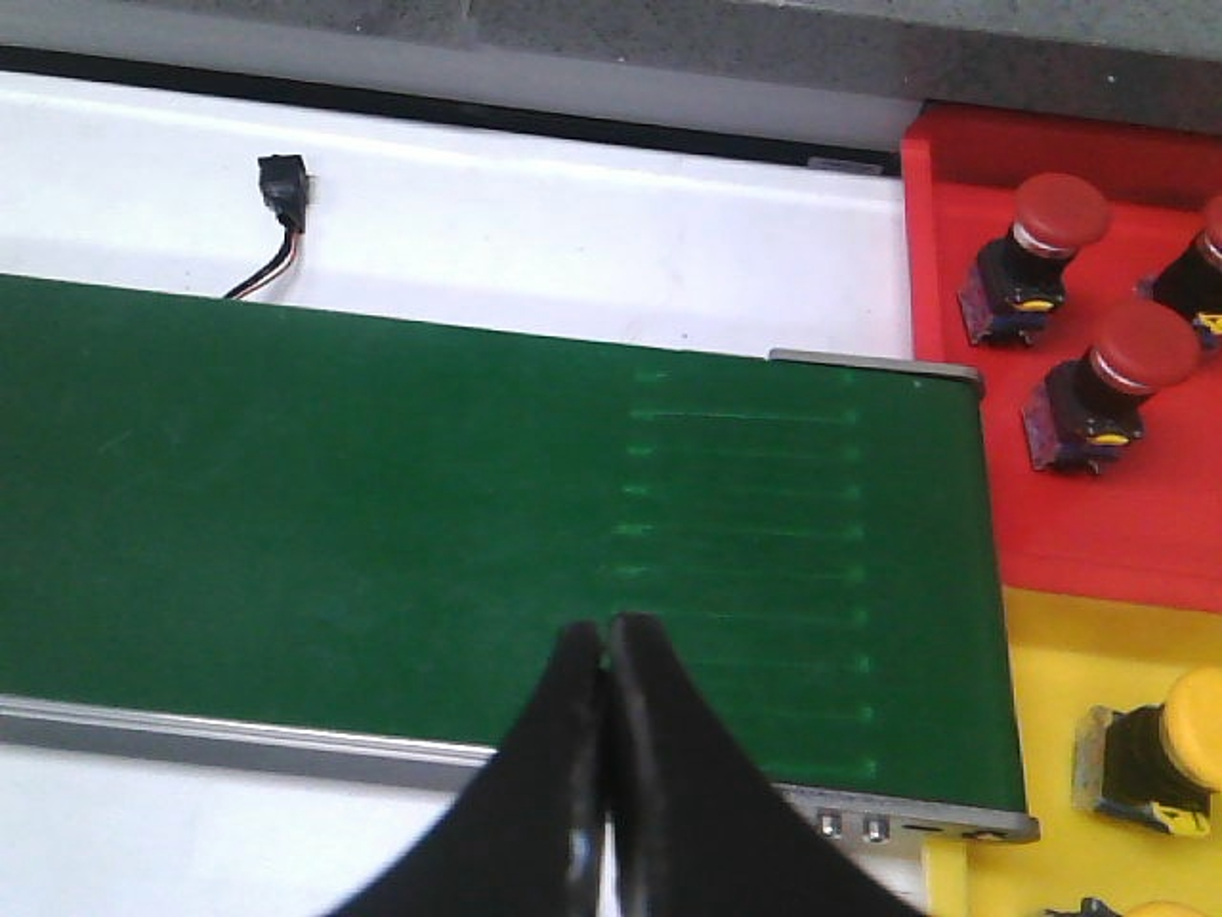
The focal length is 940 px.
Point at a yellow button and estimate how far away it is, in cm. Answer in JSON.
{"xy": [1194, 702], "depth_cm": 28.0}
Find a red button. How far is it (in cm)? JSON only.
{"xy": [1062, 211], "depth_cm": 37.2}
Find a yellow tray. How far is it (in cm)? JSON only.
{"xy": [1079, 650], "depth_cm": 35.9}
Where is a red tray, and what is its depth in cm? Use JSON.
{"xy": [1131, 533], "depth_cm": 38.6}
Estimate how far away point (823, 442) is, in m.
0.325
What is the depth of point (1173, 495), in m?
0.396
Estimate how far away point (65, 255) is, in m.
0.438
